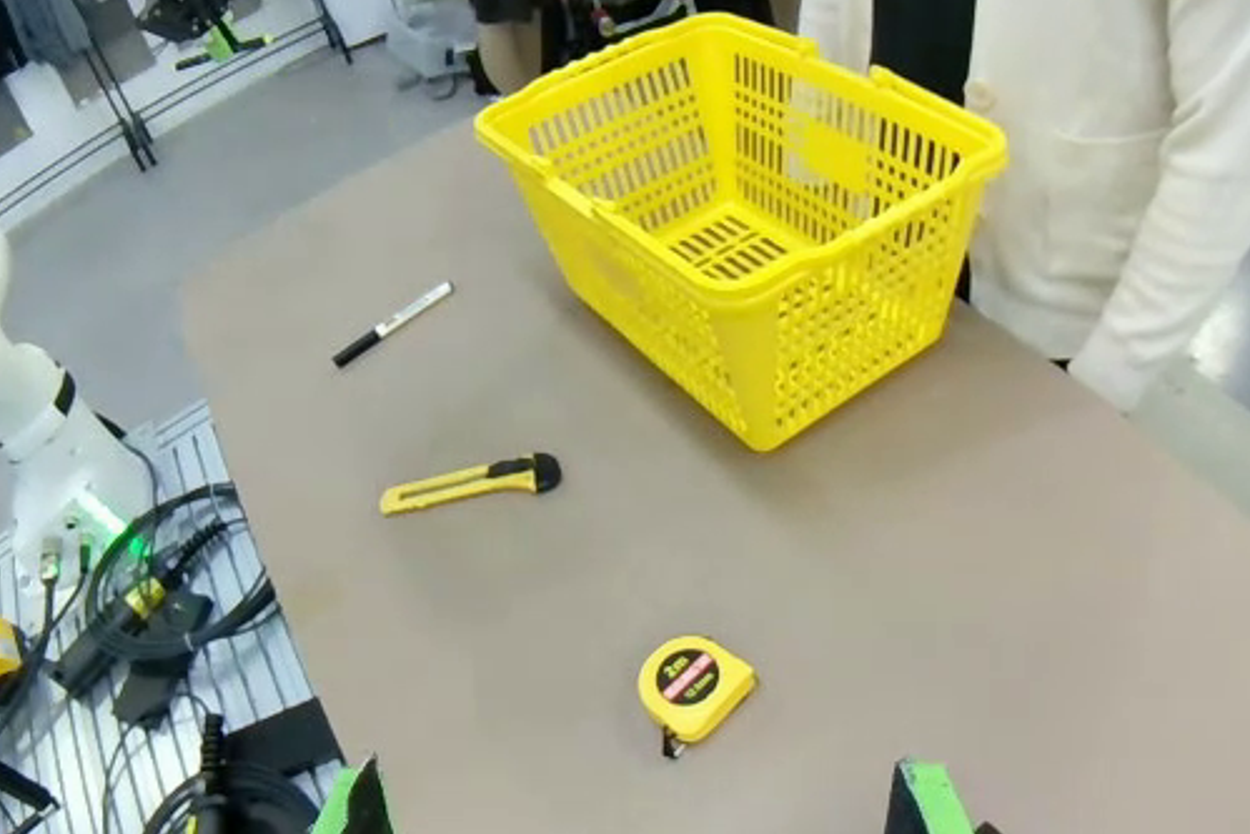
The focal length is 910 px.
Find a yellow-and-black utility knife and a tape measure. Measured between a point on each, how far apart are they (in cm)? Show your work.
Yellow-and-black utility knife: at (537, 472), depth ≈ 67.7 cm
Tape measure: at (692, 679), depth ≈ 53.4 cm
Offset in the image plane ≈ 16.6 cm
Depth offset = 67.7 - 53.4 = 14.3 cm
Straight-line distance = √(offset in the image plane² + depth offset²) = √(16.6² + 14.3²) = 21.9 cm
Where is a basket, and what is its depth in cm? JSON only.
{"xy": [760, 209], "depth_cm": 81.9}
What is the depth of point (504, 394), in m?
0.754
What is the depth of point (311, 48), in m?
3.800
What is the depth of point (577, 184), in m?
0.760
